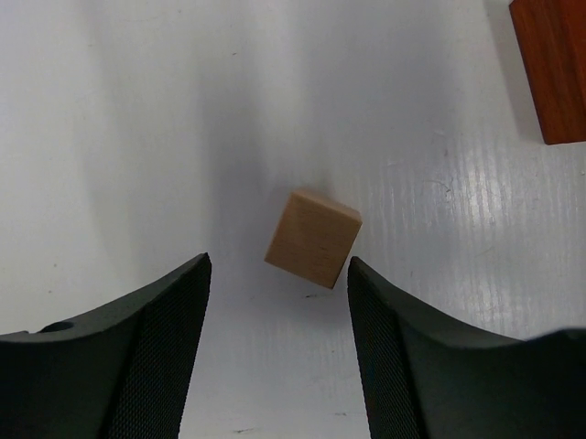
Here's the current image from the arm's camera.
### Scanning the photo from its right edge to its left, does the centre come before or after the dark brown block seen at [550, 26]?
after

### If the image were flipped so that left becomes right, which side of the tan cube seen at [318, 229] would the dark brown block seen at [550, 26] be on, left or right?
left

